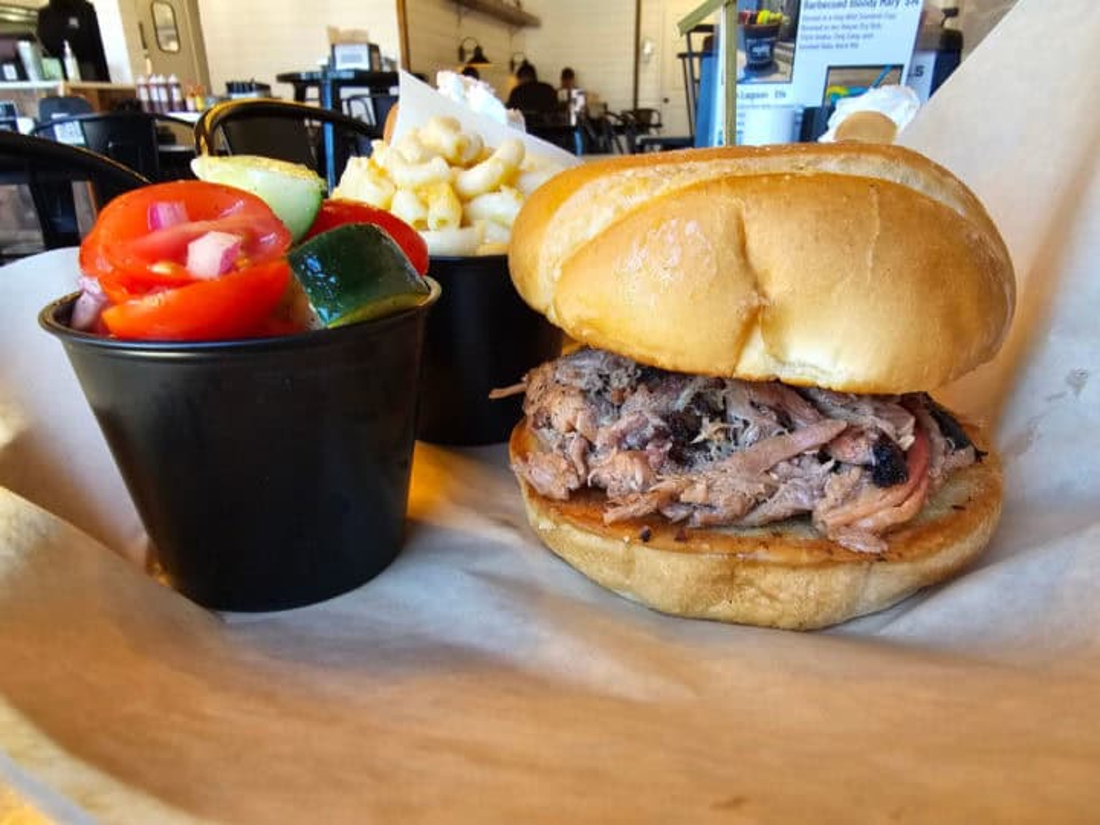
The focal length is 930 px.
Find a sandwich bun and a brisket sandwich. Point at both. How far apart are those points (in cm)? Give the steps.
Sandwich bun: pixel (770, 263), depth ≈ 19.8 cm
Brisket sandwich: pixel (761, 378), depth ≈ 20.3 cm
Difference in the image plane ≈ 2.4 cm
Depth difference = 20.3 - 19.8 = 0.5 cm
Distance = √(difference in the image plane² + depth difference²) = √(2.4² + 0.5²) = 2.5 cm
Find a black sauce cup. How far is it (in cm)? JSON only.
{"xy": [260, 452], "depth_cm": 19.4}
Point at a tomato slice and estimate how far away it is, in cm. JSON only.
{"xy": [168, 245], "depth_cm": 17.9}
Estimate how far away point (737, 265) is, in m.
0.199
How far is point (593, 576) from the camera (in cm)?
21.9
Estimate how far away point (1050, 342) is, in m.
0.254
